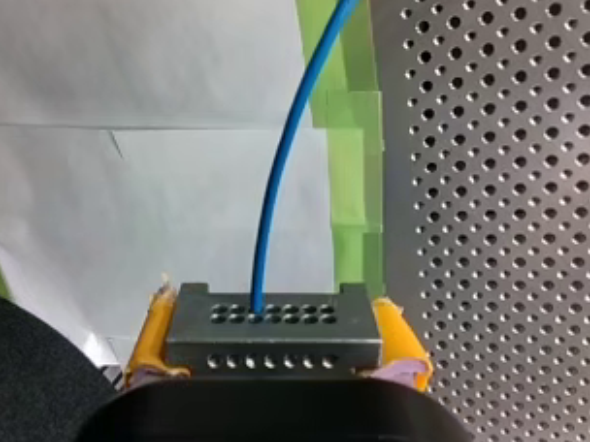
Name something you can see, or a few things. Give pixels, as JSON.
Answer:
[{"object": "connector", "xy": [272, 332]}]

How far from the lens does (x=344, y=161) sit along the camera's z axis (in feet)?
1.503

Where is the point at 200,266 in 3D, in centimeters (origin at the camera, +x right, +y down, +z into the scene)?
(-9.0, 4.4, 55.3)

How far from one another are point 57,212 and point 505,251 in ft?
1.351

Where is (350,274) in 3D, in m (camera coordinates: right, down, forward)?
(0.047, 0.046, 0.500)

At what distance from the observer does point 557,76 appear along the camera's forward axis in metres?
0.400

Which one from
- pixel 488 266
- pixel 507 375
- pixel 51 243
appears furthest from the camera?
pixel 51 243

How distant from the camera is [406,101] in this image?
42.7cm

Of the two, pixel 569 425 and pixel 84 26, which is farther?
pixel 569 425

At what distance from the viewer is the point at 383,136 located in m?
0.442

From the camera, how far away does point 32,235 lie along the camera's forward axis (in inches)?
23.26

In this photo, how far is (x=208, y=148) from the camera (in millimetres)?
487

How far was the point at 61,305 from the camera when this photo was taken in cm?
63.3

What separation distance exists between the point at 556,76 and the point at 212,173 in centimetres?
26.8

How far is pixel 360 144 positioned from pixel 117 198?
9.32 inches

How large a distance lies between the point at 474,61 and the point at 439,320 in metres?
0.213

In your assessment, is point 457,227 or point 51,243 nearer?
point 457,227

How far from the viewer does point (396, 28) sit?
40.7 centimetres
